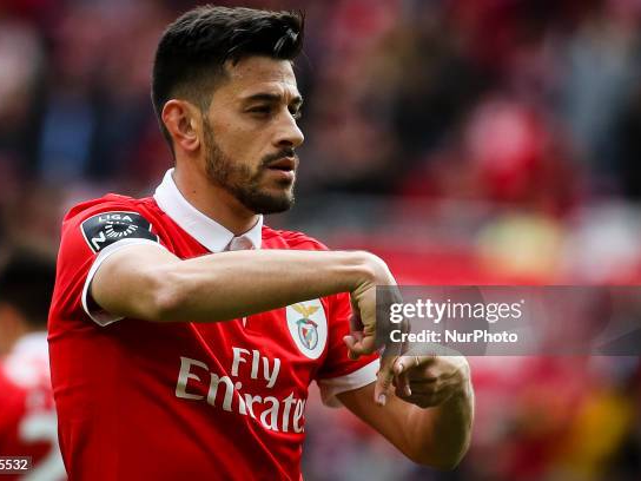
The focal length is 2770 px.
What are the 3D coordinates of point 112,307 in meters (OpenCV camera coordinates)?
(-0.48, 0.15, 6.33)

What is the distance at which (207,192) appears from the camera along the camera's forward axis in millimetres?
7491

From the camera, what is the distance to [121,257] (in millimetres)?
6288

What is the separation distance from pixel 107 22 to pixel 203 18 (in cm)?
1819

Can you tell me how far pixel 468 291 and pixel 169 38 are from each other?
164 centimetres

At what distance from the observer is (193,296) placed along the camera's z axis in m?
5.94

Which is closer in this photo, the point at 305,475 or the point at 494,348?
the point at 494,348

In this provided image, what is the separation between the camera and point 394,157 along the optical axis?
22.0 m

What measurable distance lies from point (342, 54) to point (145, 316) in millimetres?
18228

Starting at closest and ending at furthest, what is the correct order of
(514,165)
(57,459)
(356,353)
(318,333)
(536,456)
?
(356,353)
(318,333)
(57,459)
(536,456)
(514,165)

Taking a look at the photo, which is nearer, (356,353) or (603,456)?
(356,353)

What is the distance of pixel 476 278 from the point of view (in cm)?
1811

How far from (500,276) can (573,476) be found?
2017 mm

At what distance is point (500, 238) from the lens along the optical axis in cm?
1985

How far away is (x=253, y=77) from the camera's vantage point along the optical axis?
730 centimetres

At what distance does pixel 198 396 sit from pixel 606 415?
32.1ft

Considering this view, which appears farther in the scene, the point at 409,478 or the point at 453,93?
the point at 453,93

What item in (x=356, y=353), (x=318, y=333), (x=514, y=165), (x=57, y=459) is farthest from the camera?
(x=514, y=165)

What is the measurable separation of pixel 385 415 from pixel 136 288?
6.14 feet

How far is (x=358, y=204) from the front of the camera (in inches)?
808

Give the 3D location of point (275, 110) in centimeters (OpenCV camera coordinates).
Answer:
(-12, -34, 730)

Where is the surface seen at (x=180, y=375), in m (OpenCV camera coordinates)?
(-0.35, 0.34, 6.91)

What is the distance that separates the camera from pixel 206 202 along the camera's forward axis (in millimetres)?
7479
